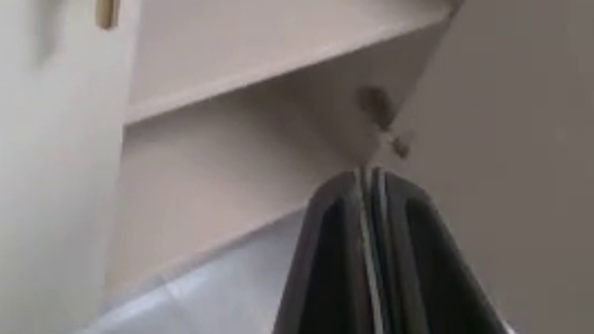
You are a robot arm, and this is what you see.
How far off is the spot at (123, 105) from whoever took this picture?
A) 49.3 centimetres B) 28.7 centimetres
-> A
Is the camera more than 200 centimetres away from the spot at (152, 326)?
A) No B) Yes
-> A
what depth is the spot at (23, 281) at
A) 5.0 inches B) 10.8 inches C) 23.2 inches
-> C
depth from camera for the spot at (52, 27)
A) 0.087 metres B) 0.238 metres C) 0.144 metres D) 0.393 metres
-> D
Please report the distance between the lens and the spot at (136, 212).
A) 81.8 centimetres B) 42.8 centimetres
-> A
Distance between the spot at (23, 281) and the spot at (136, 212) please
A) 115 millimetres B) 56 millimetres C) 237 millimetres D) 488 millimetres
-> C
